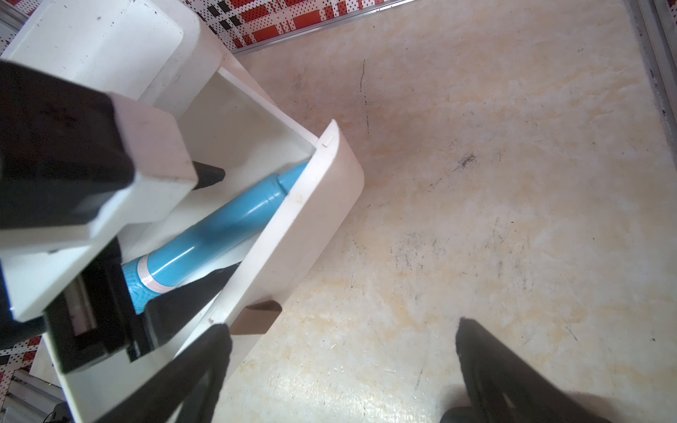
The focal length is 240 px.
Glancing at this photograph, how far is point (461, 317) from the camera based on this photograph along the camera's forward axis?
28.7cm

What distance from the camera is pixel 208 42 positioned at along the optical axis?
0.602 feet

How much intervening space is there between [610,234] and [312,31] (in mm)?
597

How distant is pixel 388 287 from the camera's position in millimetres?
323

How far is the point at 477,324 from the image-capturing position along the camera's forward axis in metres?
0.089

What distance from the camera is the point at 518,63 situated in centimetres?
34.6

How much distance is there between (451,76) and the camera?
376 millimetres

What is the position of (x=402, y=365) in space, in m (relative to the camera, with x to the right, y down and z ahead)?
(0.077, 0.182, 0.295)

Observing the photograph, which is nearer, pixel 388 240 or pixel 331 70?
pixel 388 240

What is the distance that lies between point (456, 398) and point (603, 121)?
1.180ft

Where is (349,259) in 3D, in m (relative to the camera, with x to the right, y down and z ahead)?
(0.013, 0.071, 0.352)

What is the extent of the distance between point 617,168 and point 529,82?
5.81 inches

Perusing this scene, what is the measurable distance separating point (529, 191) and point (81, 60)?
1.701ft

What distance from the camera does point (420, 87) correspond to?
15.33 inches

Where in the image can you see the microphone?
[220, 231]

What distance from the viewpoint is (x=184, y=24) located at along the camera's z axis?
0.605ft

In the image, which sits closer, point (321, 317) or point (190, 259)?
point (190, 259)

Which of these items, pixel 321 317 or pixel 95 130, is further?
pixel 321 317
